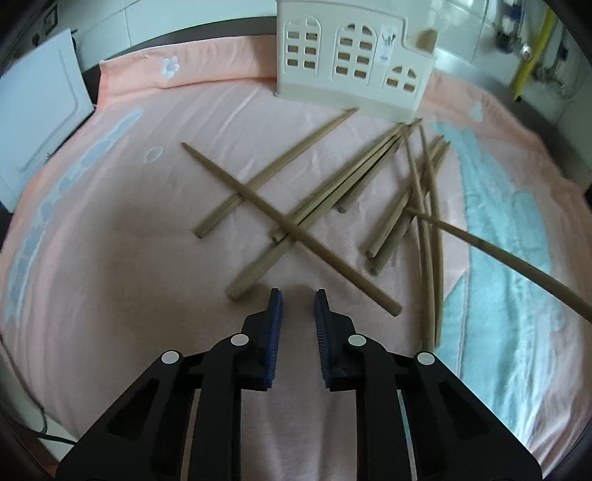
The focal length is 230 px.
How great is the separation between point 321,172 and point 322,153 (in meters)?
0.03

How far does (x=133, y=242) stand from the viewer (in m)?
0.14

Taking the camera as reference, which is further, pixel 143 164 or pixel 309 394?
pixel 143 164

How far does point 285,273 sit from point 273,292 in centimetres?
1.9

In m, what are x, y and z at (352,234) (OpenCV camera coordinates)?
(0.036, -0.003, 0.150)

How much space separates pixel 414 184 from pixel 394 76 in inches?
5.52

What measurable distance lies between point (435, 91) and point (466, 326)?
0.36 meters

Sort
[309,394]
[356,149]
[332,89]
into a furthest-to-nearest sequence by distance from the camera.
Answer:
[332,89]
[356,149]
[309,394]

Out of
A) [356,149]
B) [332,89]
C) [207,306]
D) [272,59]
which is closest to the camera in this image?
[207,306]

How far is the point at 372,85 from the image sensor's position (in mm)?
215

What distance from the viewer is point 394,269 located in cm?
13.9

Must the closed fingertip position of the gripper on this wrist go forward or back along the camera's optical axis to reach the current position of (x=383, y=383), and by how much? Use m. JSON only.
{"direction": "back", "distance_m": 0.075}

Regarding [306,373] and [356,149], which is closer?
[306,373]

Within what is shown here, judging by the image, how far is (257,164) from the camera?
0.602ft

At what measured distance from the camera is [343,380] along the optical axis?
0.06 metres

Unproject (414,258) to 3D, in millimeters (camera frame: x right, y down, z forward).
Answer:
(80, 13, 143)

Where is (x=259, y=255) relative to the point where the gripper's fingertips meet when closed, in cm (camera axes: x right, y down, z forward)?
(-2.4, -2.5, 0.9)

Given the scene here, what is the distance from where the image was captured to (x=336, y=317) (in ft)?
0.32

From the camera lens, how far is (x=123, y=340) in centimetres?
10.2

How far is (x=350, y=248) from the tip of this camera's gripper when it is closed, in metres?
0.05

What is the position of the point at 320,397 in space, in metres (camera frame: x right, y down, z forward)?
(0.011, 0.082, 0.098)

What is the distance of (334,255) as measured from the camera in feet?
0.46

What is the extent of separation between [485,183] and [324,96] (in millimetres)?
229

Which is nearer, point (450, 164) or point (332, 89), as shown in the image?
point (450, 164)

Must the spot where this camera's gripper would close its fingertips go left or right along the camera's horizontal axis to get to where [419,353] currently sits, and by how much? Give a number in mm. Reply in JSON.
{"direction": "right", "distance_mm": 44}

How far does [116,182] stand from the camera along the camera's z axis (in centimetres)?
17.1

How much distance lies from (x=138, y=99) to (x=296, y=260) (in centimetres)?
43.8
